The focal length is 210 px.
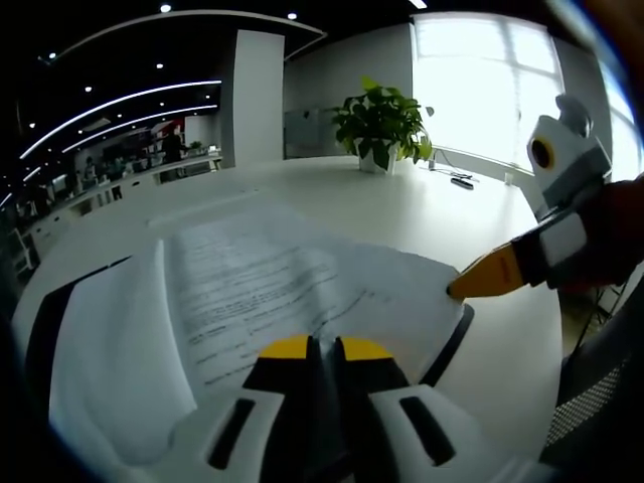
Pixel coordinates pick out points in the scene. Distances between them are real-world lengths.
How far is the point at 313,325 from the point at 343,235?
15.2cm

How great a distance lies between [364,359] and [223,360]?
3.12 inches

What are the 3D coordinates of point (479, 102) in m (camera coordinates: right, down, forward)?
(1.512, -1.360, 1.309)

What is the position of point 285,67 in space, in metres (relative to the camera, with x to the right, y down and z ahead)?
(-0.789, -3.458, 3.130)

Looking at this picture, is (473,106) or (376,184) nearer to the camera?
(376,184)

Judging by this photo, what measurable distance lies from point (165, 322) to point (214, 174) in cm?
80.4

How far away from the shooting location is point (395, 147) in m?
0.66

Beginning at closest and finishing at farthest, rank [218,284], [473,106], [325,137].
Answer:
[218,284]
[473,106]
[325,137]

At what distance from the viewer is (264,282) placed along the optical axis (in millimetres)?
167

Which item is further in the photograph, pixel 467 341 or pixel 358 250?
pixel 358 250

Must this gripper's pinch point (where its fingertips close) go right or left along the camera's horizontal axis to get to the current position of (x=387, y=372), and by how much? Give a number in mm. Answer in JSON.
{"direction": "right", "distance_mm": 23}

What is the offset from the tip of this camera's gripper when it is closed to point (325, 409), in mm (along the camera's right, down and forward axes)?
(-3, 21, -39)

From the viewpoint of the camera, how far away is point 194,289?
0.494ft

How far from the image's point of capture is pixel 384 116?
576 mm

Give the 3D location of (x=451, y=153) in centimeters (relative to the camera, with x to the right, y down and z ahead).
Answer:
(128.6, -89.3, 174.6)

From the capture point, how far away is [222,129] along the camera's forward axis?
96.12 inches

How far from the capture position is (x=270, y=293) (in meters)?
0.15

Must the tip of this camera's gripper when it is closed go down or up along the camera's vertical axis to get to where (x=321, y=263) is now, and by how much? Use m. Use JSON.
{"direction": "up", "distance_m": 0.038}

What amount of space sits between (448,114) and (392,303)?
2.34 metres

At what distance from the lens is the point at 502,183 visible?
1.01 metres

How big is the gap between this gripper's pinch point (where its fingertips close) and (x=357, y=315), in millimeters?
30

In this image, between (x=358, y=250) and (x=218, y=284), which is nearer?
(x=218, y=284)

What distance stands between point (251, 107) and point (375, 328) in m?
2.91

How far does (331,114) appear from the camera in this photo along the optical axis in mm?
2715

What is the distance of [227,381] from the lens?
0.09m

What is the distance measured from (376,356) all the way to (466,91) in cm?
244.7

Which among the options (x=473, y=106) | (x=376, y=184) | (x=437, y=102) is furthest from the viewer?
(x=437, y=102)
